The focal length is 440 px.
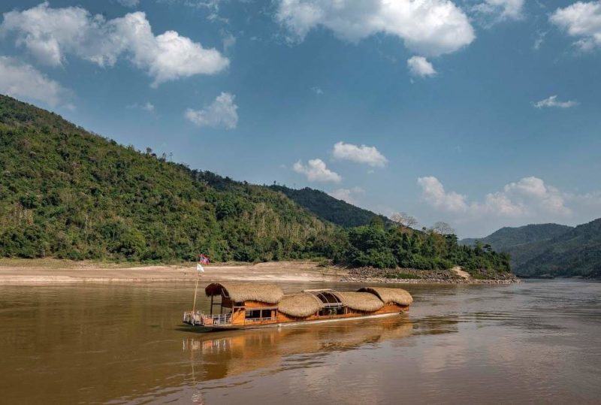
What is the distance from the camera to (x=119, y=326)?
28.6 meters

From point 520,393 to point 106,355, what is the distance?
18135 mm

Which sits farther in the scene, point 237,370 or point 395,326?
point 395,326

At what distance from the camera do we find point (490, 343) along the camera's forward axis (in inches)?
1067

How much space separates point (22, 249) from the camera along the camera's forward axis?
78062 mm

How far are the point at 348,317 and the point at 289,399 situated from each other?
20201 millimetres

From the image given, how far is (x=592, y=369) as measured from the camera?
21.0 metres

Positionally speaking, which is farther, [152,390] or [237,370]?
[237,370]

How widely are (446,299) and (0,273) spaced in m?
60.4

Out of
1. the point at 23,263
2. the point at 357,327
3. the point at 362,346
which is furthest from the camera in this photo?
the point at 23,263

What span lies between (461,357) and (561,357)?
18.2 ft

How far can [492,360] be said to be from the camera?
22344 millimetres

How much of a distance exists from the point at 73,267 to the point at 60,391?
69.1 metres

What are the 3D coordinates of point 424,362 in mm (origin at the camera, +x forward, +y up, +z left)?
(21609, -7832, -6085)

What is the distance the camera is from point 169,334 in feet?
87.0

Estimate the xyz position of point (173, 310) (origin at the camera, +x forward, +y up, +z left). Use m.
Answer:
(36.44, -8.93, 10.51)

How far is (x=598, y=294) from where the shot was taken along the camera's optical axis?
76250mm

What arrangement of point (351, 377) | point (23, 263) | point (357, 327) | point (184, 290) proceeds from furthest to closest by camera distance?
point (23, 263) > point (184, 290) > point (357, 327) > point (351, 377)

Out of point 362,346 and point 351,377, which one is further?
point 362,346

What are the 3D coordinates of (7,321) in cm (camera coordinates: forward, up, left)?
(2925, -786, 1944)

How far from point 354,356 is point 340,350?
158 cm

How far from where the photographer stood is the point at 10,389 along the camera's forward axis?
15.8m

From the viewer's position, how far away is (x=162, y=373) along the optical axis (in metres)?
18.4
